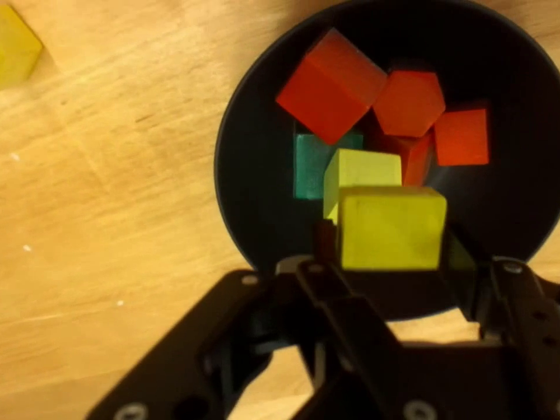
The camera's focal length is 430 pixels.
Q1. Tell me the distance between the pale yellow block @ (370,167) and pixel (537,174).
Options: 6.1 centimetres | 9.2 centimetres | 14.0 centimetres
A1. 9.2 centimetres

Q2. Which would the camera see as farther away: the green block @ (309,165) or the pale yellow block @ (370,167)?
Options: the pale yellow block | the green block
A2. the green block

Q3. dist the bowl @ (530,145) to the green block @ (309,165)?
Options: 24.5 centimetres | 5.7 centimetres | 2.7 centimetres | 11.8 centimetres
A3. 11.8 centimetres

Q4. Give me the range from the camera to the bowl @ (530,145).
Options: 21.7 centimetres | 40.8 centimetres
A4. 21.7 centimetres

